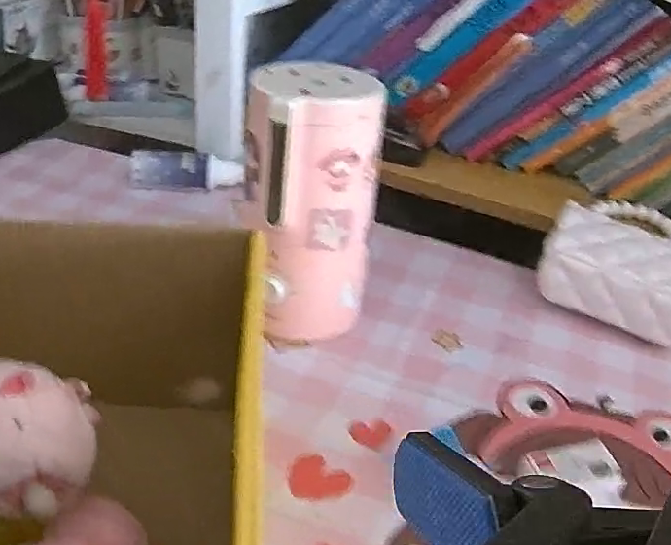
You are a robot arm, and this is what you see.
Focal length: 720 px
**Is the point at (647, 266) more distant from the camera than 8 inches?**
yes

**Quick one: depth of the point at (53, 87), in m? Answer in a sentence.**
From the viewpoint of this photo, the point at (53, 87) is 0.739 metres away.

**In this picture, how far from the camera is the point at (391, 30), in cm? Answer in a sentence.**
The point at (391, 30) appears at a camera distance of 63.2 centimetres.

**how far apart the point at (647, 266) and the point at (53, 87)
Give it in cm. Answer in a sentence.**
The vector from the point at (647, 266) to the point at (53, 87) has a length of 62.0 centimetres.

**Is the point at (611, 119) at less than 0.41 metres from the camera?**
no

